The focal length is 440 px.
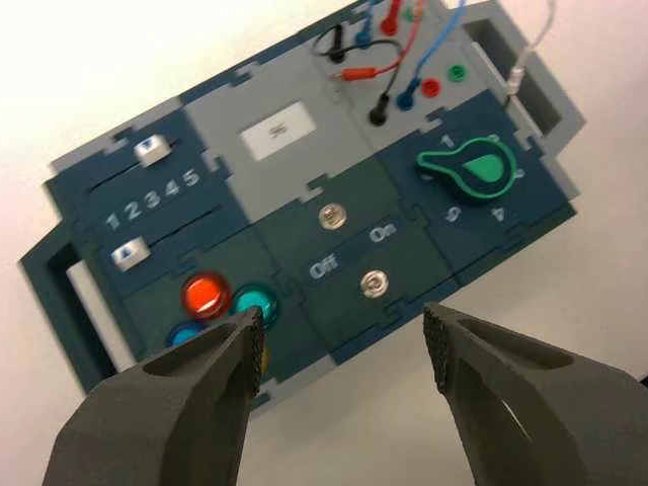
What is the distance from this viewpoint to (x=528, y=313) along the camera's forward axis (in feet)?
1.262

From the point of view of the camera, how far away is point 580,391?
0.078m

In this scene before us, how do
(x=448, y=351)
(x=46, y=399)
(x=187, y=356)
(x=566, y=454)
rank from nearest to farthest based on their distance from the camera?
1. (x=566, y=454)
2. (x=187, y=356)
3. (x=448, y=351)
4. (x=46, y=399)

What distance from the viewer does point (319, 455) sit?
1.171ft

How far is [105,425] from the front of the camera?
7.0 centimetres

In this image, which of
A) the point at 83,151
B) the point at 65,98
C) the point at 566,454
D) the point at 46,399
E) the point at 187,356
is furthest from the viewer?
the point at 65,98

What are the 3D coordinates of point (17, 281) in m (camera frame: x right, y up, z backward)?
(-0.264, -0.034, -0.370)

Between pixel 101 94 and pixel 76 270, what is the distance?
0.541ft

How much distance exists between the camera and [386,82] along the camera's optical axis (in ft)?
1.053

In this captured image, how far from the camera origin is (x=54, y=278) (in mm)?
289

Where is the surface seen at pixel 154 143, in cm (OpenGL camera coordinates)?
(-11.3, 6.6, -28.9)

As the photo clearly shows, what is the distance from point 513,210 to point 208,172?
0.214 m

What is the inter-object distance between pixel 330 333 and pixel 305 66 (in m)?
0.192

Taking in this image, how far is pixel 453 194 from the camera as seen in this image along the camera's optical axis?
305 mm

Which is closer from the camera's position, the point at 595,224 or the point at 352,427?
the point at 352,427

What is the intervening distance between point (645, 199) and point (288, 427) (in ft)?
1.253

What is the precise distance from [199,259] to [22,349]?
0.655ft

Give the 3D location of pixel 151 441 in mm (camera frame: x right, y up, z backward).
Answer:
(-27, -31, -68)

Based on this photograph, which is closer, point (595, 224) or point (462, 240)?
point (462, 240)

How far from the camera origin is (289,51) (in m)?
0.321

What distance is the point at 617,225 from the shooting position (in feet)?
1.318

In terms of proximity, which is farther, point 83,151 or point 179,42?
point 179,42

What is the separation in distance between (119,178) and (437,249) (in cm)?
22.3
